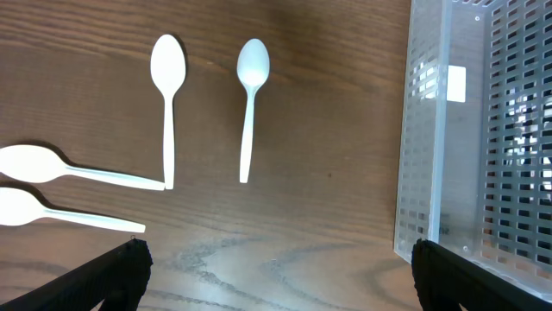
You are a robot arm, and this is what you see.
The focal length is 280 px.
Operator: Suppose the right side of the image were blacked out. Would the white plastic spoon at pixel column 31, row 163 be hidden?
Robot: no
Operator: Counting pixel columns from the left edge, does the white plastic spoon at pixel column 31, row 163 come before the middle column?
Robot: yes
